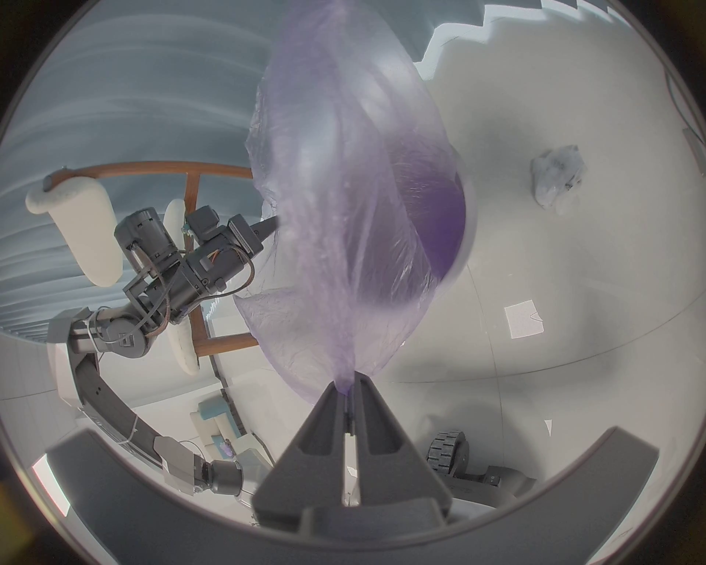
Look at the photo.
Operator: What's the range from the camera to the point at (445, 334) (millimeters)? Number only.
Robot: 378
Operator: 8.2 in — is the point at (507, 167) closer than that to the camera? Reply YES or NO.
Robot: NO.
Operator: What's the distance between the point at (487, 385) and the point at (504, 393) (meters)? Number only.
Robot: 0.040
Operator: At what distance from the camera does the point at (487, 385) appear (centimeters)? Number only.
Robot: 31.5
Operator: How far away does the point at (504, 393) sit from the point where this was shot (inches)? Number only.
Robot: 11.4
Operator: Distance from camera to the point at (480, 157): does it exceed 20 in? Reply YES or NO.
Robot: NO.
